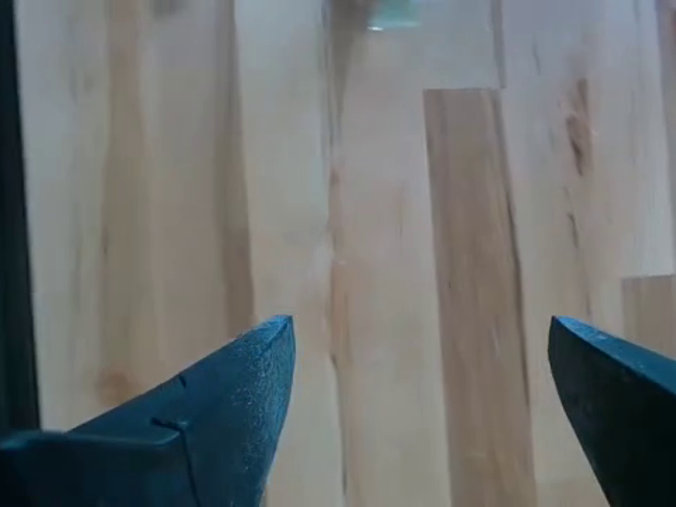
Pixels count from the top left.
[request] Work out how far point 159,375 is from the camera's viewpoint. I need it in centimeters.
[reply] I'd estimate 21.6 cm.
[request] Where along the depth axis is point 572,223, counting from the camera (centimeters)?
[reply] Around 22.4 cm.
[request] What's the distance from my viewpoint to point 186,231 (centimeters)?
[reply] Depth: 21.8 cm.
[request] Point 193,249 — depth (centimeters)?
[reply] Point 193,249 sits about 21.7 cm away.
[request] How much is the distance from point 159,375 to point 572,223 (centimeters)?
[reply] 21.4 cm or so.
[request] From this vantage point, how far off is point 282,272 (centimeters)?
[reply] Somewhere near 21.9 cm.
